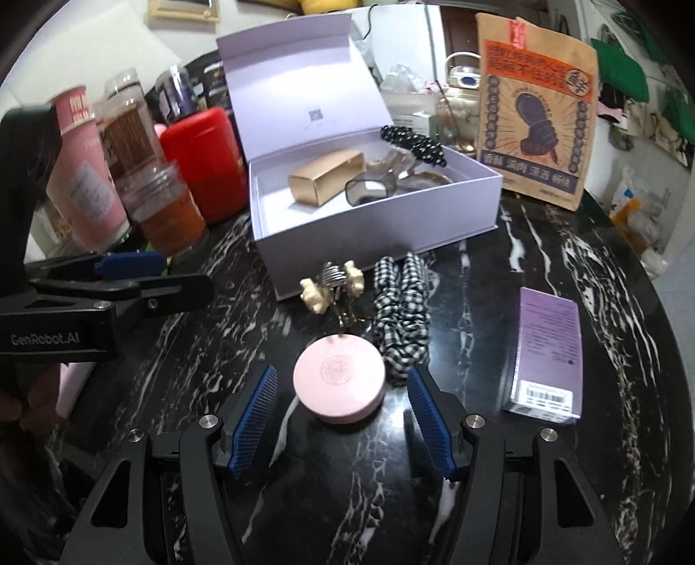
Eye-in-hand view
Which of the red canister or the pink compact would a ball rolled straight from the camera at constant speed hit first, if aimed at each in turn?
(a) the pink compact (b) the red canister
(a) the pink compact
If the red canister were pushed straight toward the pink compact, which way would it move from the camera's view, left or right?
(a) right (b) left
(a) right
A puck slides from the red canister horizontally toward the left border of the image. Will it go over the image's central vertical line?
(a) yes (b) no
(b) no
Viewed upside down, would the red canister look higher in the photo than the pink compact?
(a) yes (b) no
(b) no
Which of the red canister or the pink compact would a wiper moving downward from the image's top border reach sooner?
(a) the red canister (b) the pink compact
(a) the red canister
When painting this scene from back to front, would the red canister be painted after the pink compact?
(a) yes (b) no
(b) no
